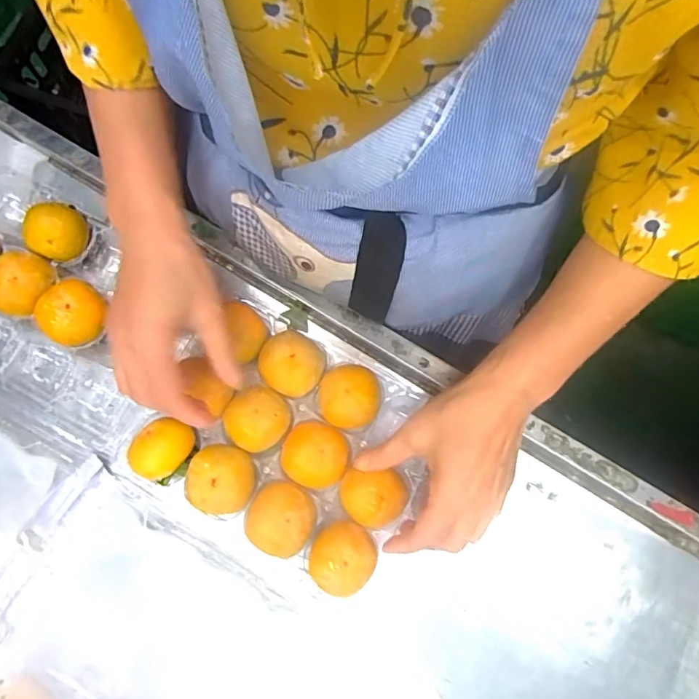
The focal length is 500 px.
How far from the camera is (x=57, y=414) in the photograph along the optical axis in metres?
0.40

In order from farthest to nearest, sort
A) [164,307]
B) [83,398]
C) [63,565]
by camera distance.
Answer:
[83,398] > [63,565] > [164,307]

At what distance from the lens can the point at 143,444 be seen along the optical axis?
37.8 cm

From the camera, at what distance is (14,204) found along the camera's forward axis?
17.23 inches

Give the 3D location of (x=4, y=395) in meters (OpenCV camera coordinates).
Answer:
(-0.287, 0.038, 0.409)

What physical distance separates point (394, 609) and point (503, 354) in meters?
0.23

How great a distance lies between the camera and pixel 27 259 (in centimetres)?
40.1

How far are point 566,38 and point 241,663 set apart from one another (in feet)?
1.40

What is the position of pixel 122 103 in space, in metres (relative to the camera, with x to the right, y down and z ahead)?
(-0.139, -0.150, 0.298)

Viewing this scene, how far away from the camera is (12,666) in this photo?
0.33 meters

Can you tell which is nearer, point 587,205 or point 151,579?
point 587,205

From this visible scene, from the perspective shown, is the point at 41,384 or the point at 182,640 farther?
the point at 41,384

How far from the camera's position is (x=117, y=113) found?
300 millimetres

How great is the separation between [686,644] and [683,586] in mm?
42

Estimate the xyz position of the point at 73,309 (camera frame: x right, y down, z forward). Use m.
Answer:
(-0.219, -0.032, 0.389)

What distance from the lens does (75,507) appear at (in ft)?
1.27

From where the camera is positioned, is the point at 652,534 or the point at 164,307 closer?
the point at 164,307

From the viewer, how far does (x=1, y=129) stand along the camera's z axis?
44.0 cm

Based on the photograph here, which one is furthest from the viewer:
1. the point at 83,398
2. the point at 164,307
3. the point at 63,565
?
the point at 83,398

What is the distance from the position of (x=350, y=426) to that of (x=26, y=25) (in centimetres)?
84.8

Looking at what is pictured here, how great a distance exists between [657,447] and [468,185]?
53.00 inches

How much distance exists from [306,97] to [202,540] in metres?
0.34

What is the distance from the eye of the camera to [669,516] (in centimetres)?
40.4
